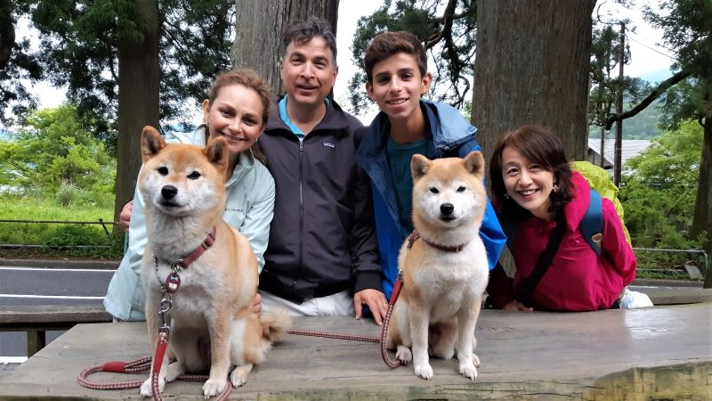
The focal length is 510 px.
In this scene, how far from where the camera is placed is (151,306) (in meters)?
1.59

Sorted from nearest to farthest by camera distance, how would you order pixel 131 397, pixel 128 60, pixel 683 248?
1. pixel 131 397
2. pixel 128 60
3. pixel 683 248

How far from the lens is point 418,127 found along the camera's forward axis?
2.38 m

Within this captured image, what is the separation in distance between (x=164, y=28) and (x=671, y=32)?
9325 mm

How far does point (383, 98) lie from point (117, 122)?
9294 millimetres

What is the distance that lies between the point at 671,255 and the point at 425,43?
7.97m

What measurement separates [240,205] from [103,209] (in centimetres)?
1805

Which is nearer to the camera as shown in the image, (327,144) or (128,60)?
(327,144)

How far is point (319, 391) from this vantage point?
5.25 ft

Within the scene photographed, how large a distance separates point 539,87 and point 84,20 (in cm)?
702

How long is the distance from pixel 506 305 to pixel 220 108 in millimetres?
1823

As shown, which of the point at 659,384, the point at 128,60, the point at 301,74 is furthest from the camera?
the point at 128,60

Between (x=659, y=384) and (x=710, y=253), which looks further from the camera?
(x=710, y=253)

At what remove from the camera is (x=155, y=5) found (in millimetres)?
9164

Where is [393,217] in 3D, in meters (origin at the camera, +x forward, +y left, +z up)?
(2.46, -0.18, -0.08)

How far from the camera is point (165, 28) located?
10398 millimetres

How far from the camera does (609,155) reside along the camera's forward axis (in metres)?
26.7

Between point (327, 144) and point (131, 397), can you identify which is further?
point (327, 144)

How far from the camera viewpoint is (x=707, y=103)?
9.47 meters

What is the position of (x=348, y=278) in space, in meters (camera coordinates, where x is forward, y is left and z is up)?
(2.60, 0.04, -0.40)

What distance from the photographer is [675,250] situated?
11.2m

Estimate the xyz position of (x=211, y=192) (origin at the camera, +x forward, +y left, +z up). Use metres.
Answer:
(1.56, 0.44, 0.02)

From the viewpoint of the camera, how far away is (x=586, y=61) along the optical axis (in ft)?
13.3
